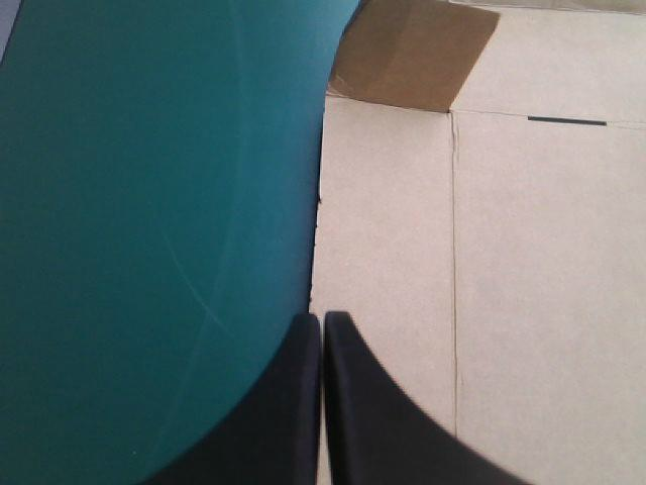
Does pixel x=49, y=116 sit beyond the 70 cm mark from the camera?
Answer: no
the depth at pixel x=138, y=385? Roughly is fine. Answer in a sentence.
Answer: The depth is 33 cm.
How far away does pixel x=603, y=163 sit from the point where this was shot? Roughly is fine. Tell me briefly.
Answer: 37 cm, roughly.
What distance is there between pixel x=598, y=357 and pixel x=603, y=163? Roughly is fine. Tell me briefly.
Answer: 14 cm or so.
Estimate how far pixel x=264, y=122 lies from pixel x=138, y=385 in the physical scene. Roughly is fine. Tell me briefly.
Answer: Roughly 20 cm in a straight line.
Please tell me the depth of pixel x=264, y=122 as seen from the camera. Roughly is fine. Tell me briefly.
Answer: About 38 cm from the camera.
